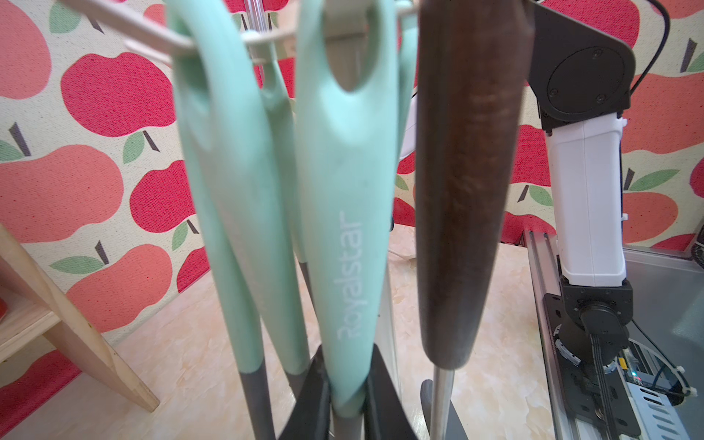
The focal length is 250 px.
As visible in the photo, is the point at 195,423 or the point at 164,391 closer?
the point at 195,423

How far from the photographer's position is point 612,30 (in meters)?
0.412

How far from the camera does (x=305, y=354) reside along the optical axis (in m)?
0.086

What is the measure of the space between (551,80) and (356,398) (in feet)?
0.880

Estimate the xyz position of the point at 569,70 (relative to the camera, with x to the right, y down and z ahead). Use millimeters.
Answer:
(181, -110, 200)

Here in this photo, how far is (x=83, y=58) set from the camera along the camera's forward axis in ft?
1.361

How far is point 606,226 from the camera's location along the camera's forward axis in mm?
256

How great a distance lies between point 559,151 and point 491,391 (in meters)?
0.311

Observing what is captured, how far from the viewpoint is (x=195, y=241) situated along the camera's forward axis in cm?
61.3

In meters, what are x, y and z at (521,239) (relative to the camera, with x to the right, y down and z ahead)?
(0.448, 0.059, 0.629)

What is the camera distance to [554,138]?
23.6cm

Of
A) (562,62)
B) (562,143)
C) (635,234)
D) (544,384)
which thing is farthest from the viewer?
(635,234)

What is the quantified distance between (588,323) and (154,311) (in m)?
0.766

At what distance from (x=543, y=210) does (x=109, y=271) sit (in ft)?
3.101

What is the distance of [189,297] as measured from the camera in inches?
22.09

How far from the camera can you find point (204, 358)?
0.431m

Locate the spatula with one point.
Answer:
(346,229)

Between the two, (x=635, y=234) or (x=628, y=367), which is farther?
(x=635, y=234)
